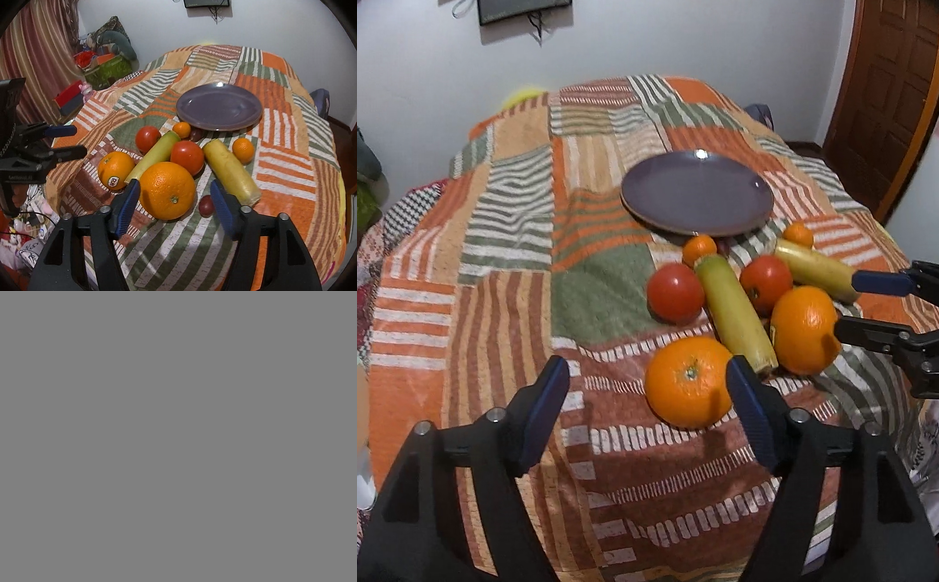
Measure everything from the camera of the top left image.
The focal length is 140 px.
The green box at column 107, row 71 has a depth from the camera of 47 inches.
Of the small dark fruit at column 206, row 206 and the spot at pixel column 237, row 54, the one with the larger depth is the spot at pixel column 237, row 54.
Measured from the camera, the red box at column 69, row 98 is 30 inches away.
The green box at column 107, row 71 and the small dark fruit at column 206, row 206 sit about 62 inches from each other.
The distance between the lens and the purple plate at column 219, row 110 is 11 inches.
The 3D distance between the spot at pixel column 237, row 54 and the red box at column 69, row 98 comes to 44 inches.
